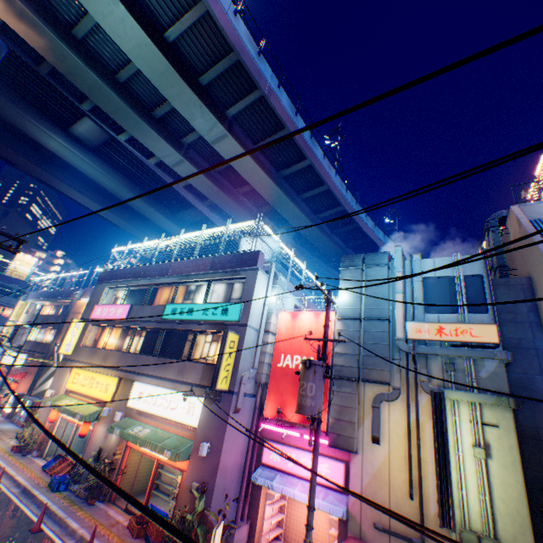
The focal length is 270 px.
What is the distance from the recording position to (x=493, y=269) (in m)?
15.2

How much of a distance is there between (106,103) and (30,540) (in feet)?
80.0

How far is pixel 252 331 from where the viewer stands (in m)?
13.3

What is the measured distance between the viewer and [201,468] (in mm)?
11055

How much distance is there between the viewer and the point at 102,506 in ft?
40.8

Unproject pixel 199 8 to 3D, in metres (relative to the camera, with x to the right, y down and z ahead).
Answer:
(-3.96, -14.55, 14.99)

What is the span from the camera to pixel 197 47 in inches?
671

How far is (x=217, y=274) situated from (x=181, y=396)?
6.51 meters

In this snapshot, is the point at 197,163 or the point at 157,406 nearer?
the point at 157,406

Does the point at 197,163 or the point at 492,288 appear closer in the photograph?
the point at 492,288

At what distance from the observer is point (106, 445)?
47.9 ft

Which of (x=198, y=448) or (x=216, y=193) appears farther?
(x=216, y=193)

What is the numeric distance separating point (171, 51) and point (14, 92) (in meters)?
17.4

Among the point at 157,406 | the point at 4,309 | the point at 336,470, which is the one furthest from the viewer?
the point at 4,309

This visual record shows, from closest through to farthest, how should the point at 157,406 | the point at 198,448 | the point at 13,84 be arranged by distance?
1. the point at 198,448
2. the point at 157,406
3. the point at 13,84

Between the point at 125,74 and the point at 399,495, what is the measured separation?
27.4 m

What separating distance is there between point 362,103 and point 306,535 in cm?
1046

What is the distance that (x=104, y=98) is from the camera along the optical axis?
1948 cm

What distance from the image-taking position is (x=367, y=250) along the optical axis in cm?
3581

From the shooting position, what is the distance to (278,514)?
12.4 meters

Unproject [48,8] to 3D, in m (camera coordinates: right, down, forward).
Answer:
(-13.16, -15.52, 16.05)

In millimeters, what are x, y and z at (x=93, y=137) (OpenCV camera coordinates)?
(-17380, -13149, 26547)

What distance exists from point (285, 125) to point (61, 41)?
48.3 feet
